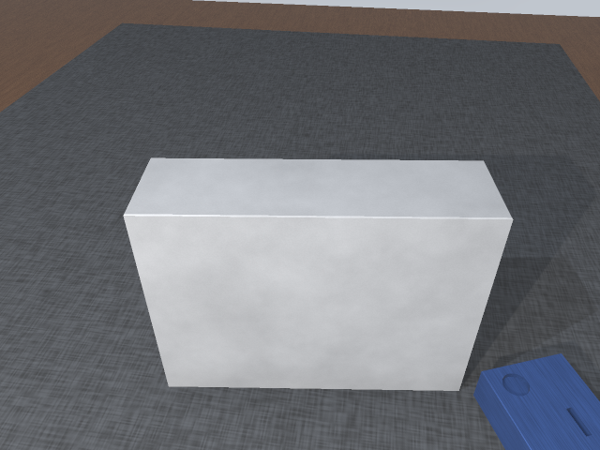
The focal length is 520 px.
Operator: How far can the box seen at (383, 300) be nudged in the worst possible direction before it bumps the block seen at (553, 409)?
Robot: 1 cm.
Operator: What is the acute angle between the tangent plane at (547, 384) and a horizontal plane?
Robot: 0 degrees.
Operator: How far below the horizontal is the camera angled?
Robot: 38 degrees.
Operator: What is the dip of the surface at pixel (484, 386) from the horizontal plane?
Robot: 89 degrees.
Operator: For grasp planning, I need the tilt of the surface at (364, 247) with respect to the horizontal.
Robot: 90 degrees.
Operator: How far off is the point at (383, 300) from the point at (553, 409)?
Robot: 15 cm.
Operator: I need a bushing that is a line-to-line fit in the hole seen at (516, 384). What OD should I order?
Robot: 2 cm.
